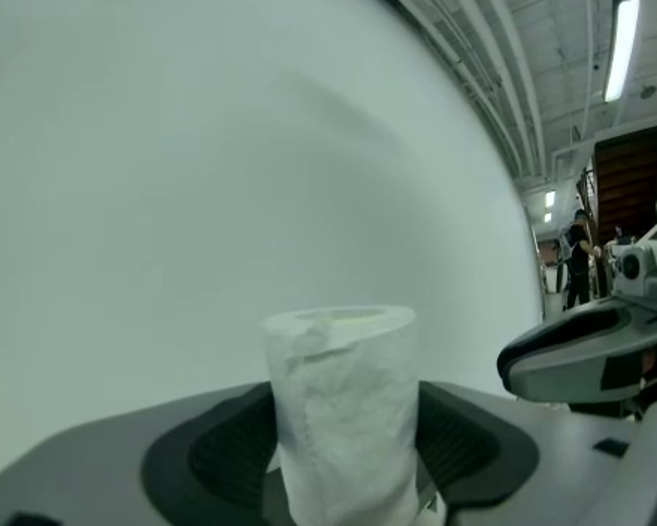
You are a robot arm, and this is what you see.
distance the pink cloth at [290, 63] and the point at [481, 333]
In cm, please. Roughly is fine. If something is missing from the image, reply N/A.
N/A
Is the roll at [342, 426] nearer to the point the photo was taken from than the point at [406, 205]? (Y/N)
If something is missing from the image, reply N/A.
Y
